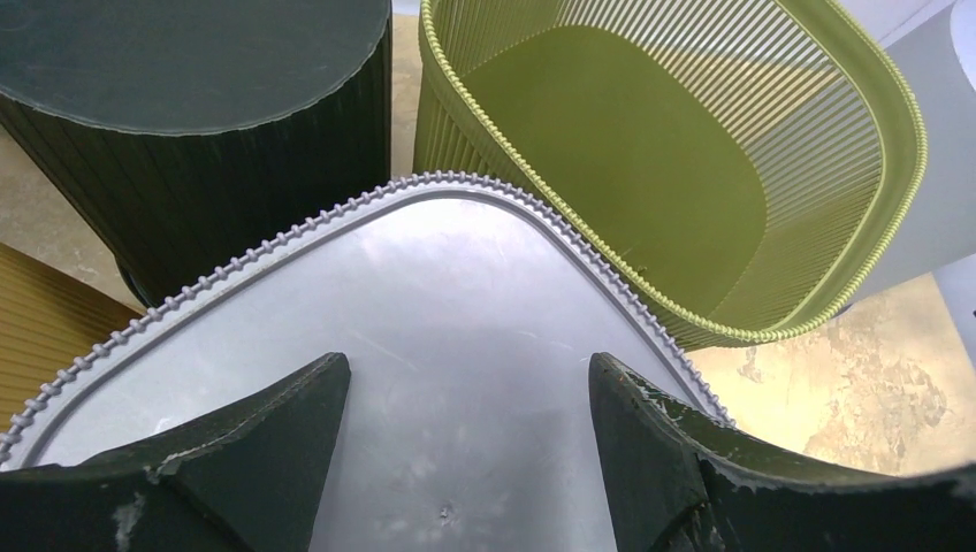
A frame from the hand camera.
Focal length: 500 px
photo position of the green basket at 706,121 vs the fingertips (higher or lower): Higher.
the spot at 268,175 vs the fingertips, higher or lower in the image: Higher.
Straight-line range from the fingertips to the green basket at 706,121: 33 centimeters.
